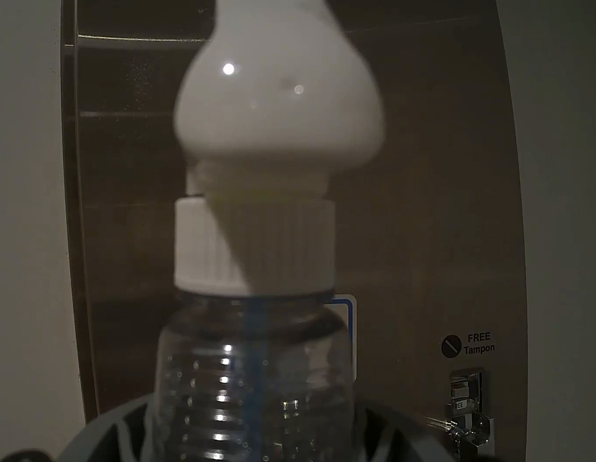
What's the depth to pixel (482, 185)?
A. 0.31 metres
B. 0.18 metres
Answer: A. 0.31 metres
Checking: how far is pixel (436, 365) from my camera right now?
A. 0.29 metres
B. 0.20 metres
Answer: A. 0.29 metres
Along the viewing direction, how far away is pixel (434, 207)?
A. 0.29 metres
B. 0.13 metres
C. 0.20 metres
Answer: A. 0.29 metres
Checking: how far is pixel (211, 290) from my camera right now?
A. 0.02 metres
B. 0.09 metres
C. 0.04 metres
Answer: B. 0.09 metres
